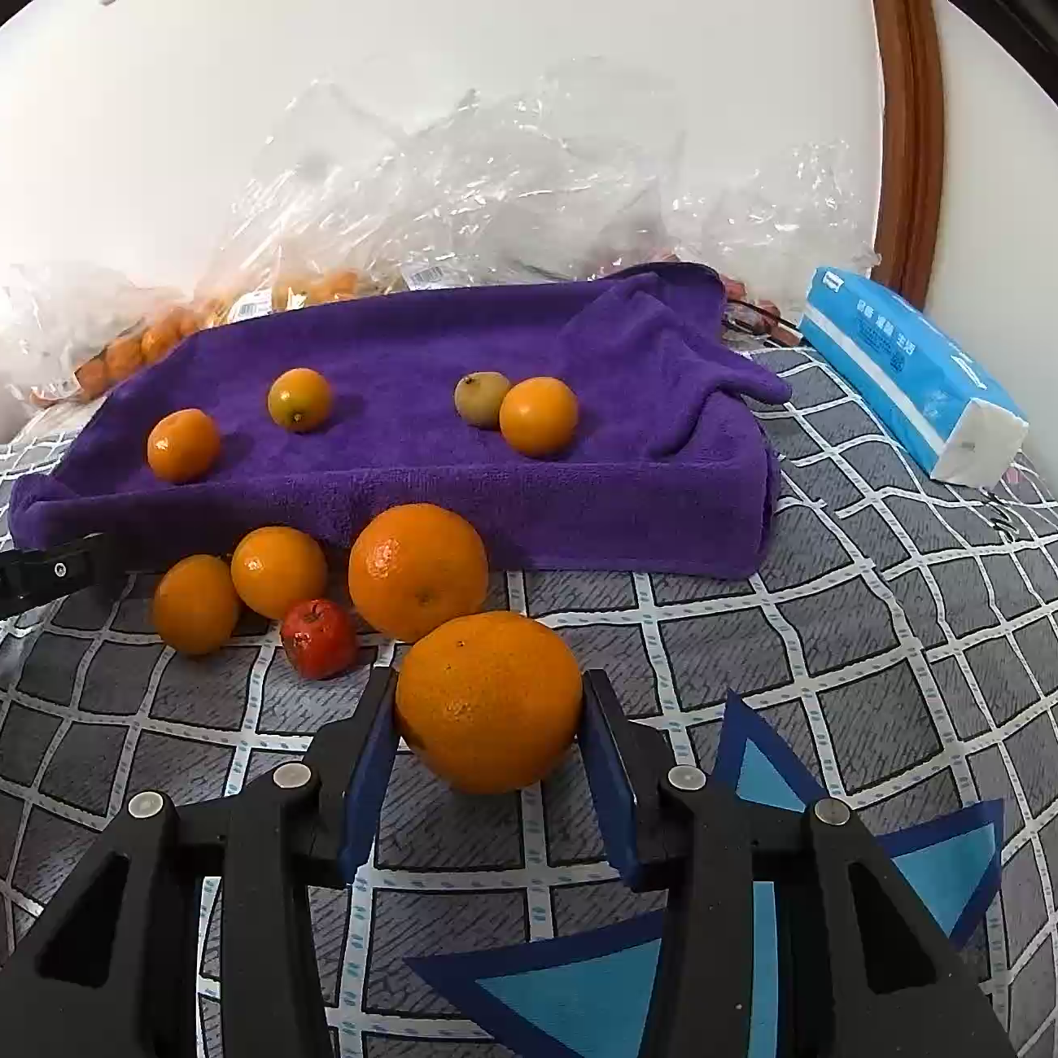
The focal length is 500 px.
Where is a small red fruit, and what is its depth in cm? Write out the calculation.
Location: (319, 638)
Opposite edges: (309, 601), (331, 677)
Size in pixels = √((331 − 309)² + (677 − 601)²) = 79 px
True size ≈ 2.3 cm
Distance from the camera = focal length × true size ÷ size in pixels = 500 × 2.3 ÷ 79 = 14.6 cm
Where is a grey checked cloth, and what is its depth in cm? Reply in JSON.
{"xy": [887, 618], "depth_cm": 12.7}
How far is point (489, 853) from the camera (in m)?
0.107
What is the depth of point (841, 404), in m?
0.217
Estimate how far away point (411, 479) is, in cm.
15.3
